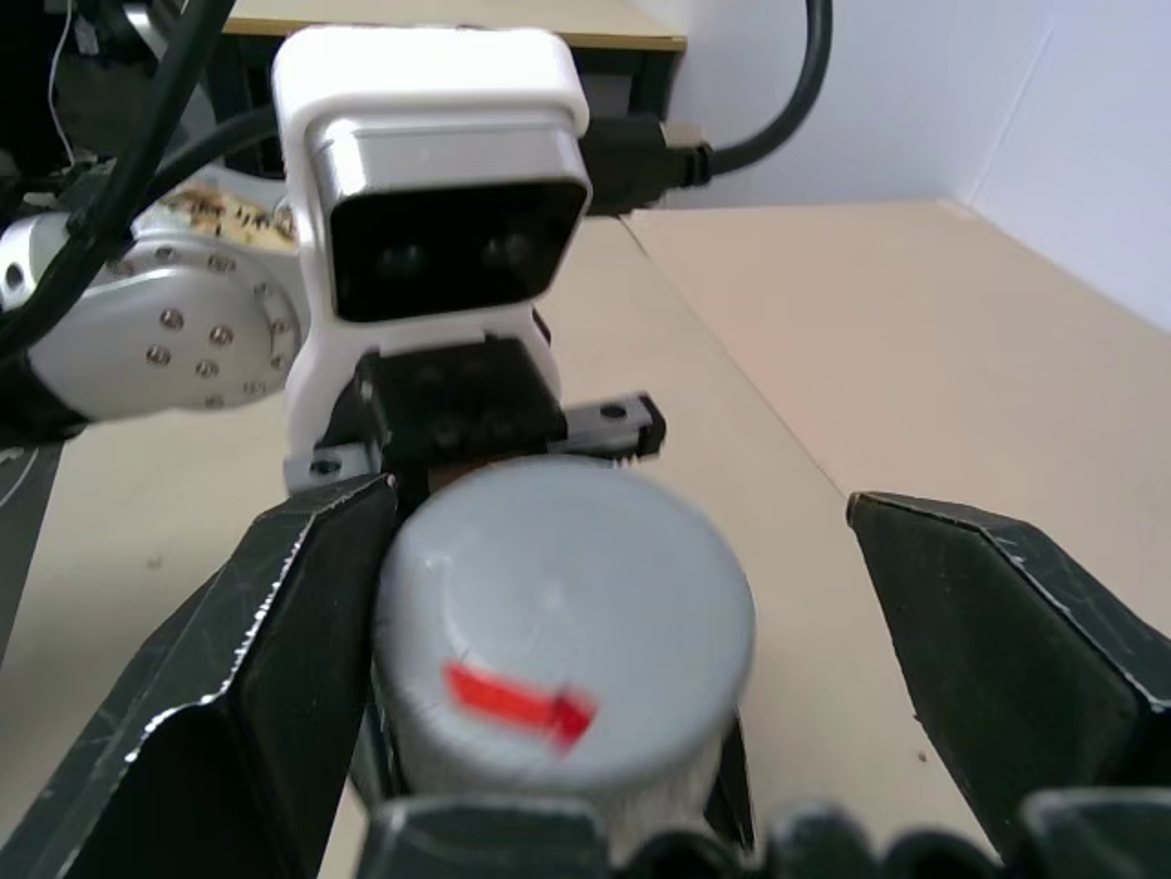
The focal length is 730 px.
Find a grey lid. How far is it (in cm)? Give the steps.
Pixel: (551, 575)
Endpoints: (376, 625), (752, 625)
Apparent span = 752 - 376 = 376 px
Actual span ≈ 4.5 cm
Distance from the camera = focal length · actual span / apparent span = 730 · 4.5 / 376 = 8.7 cm
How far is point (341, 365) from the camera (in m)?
0.147
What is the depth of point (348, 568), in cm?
7.8
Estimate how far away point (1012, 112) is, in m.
0.736
